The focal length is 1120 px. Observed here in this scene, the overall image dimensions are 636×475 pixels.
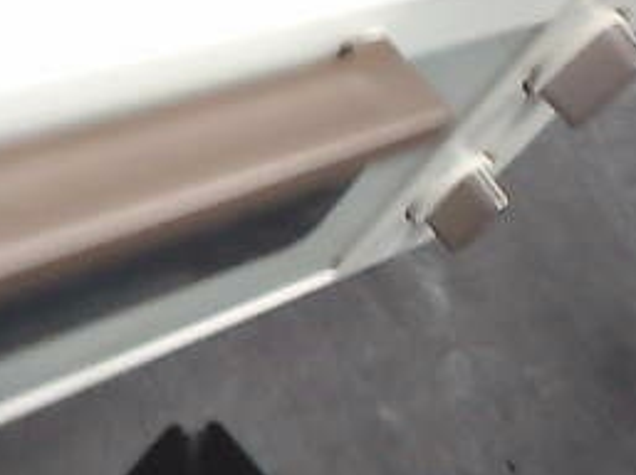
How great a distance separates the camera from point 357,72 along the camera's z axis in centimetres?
25.3

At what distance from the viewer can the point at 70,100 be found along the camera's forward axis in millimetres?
205

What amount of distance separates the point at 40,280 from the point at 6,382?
0.148 m

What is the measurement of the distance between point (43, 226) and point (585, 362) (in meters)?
0.376

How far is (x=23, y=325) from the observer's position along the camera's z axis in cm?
30.0

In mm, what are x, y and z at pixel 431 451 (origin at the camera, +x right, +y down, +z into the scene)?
(44, 84, 456)

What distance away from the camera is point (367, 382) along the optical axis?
0.461 meters

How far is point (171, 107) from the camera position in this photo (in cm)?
22.3

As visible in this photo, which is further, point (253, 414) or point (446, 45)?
point (253, 414)

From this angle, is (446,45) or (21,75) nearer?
(21,75)

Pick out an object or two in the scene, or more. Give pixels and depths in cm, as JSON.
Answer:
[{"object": "handle", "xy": [139, 179], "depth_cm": 20.7}]

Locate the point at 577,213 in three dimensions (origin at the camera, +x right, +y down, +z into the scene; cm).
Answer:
(12.9, -1.2, 58.2)

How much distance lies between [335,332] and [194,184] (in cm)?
26.2

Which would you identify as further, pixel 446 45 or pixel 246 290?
pixel 246 290

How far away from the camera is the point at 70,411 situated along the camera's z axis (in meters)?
0.394

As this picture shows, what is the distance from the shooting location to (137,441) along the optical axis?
0.399 meters

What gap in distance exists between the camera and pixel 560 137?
612 millimetres
